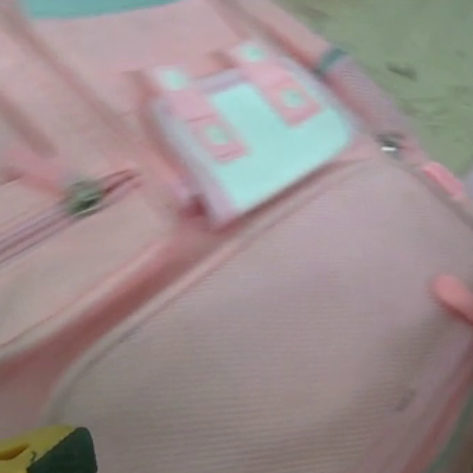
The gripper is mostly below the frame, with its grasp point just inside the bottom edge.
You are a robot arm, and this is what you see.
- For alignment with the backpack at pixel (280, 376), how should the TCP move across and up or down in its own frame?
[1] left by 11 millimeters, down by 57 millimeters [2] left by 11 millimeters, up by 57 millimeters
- 1
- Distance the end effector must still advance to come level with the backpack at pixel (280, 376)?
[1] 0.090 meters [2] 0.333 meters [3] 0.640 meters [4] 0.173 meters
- 1
